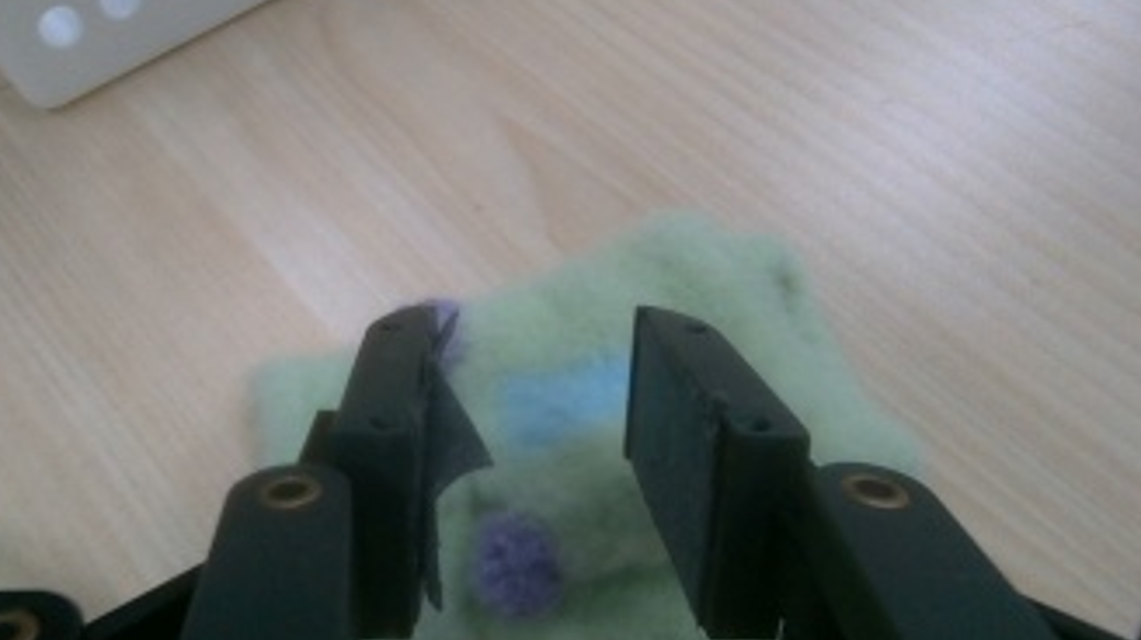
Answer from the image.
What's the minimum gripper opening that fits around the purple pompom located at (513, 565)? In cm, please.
Probably around 1.3 centimeters.
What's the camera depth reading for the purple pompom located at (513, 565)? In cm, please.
It's about 11.5 centimeters away.
